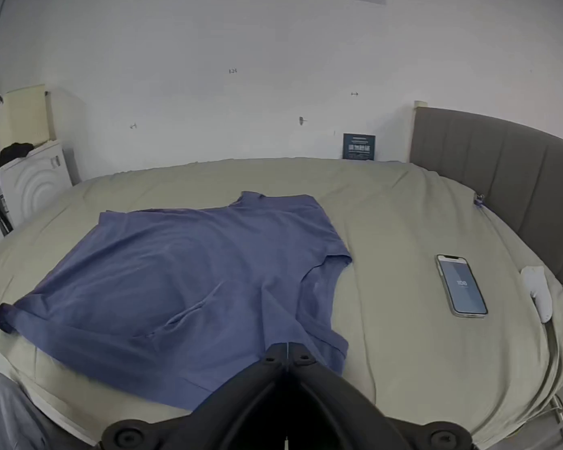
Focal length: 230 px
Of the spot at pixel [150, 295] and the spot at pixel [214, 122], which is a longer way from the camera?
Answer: The spot at pixel [214, 122]
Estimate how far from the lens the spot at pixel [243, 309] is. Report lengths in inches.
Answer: Roughly 11.3 inches
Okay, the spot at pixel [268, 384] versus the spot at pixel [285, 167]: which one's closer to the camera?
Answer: The spot at pixel [268, 384]
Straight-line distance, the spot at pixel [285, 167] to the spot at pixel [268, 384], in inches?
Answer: Roughly 35.8 inches
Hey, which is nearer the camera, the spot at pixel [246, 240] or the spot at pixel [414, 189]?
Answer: The spot at pixel [246, 240]
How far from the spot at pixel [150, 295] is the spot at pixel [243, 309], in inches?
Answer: Roughly 6.0 inches
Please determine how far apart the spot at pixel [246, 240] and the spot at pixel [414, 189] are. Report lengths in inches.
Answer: Roughly 21.5 inches
